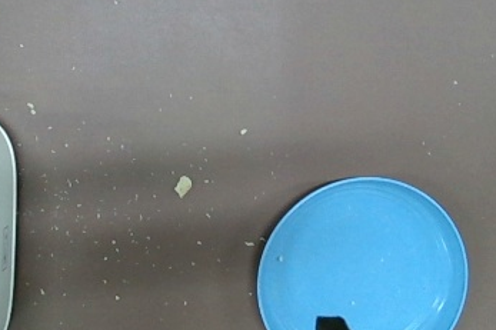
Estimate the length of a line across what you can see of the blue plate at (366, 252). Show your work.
True size ≈ 19.7 cm
Edges: (260, 266), (467, 287)
Apparent size = √((467 − 260)² + (287 − 266)²) = 208 px
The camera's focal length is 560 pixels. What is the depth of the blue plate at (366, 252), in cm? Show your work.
Depth = focal length × true size ÷ apparent size = 560 × 19.7 ÷ 208 = 53.0 cm
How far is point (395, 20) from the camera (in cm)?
51.3
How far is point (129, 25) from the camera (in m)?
0.502
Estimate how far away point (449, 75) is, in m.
0.520
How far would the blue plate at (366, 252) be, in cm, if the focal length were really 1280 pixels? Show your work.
Depth = focal length × true size ÷ apparent size = 1280 × 19.7 ÷ 208 = 121.2 cm
